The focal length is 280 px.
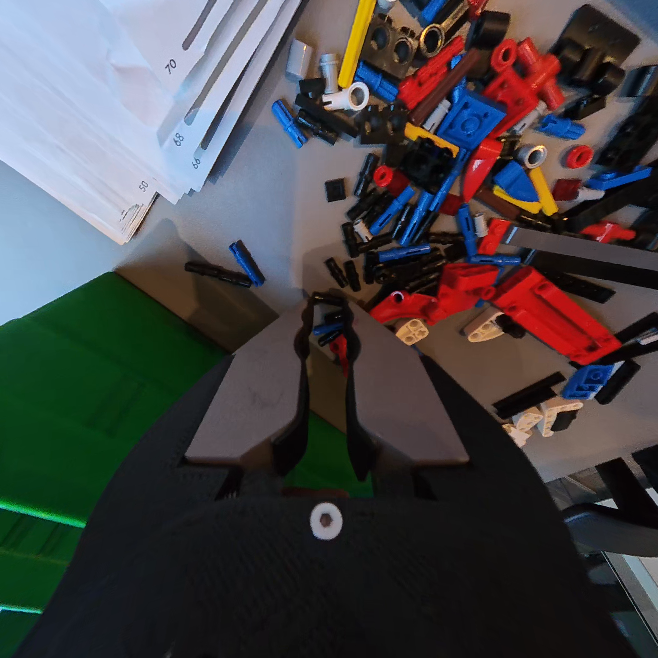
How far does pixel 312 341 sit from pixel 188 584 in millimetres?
135

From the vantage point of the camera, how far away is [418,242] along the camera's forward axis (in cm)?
12.9

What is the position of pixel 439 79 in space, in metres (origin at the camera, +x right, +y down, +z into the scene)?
(0.038, -0.085, 0.094)

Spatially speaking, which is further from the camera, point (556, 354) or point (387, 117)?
point (556, 354)

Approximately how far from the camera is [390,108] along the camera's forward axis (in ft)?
0.321

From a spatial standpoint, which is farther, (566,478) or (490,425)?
(566,478)

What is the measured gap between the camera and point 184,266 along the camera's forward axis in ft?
0.449

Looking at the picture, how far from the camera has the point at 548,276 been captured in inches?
5.60

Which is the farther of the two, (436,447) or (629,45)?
(629,45)

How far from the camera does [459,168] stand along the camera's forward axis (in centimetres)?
10.9

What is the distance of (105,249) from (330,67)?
0.130 metres

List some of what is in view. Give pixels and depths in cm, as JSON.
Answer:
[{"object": "pale floor", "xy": [637, 584], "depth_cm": 179.4}]

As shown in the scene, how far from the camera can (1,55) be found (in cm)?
9.1

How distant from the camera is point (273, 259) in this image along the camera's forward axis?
0.140 meters

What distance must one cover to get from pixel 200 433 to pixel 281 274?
0.308 feet

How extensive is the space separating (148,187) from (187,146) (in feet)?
0.100

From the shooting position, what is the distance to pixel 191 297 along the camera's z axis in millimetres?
154

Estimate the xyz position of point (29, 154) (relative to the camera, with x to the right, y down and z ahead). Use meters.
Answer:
(-0.119, -0.069, 0.109)
